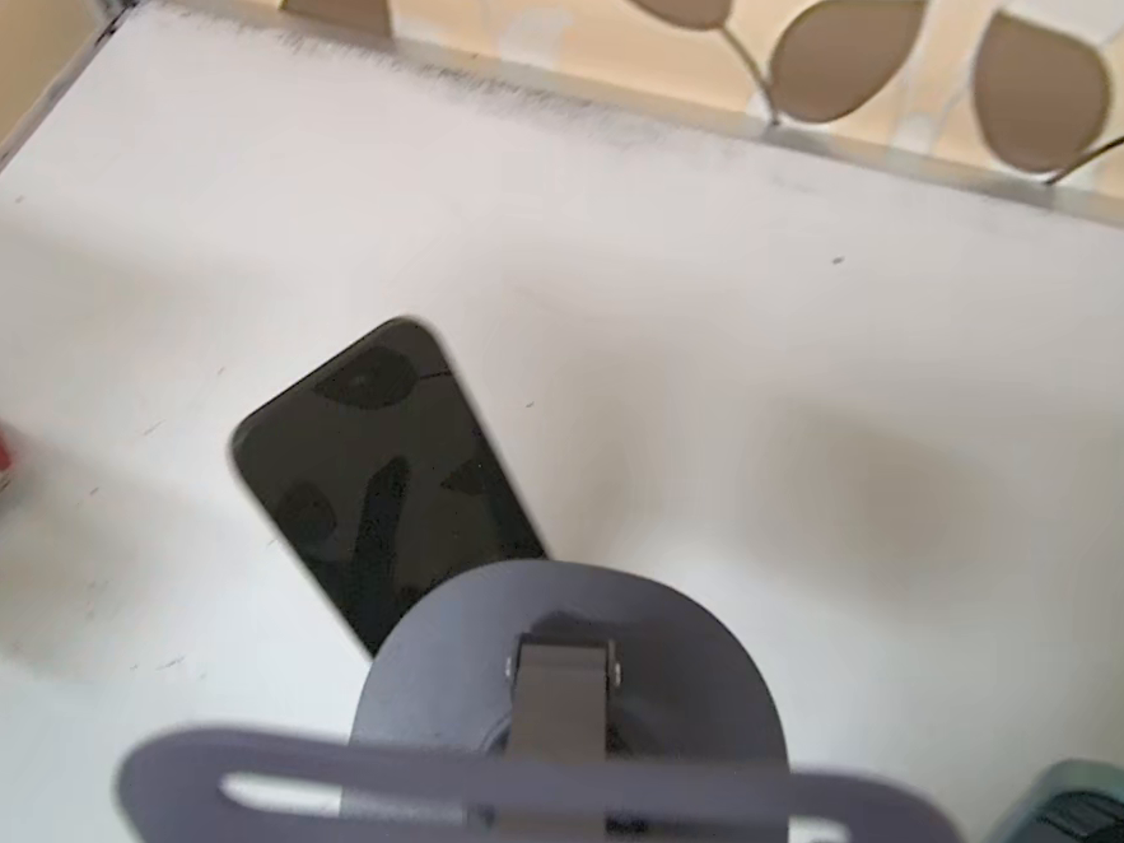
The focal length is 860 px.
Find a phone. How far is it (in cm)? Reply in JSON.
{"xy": [369, 467], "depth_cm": 26.4}
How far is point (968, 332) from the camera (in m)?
0.437
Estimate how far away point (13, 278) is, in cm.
51.6
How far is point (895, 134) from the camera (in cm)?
51.0
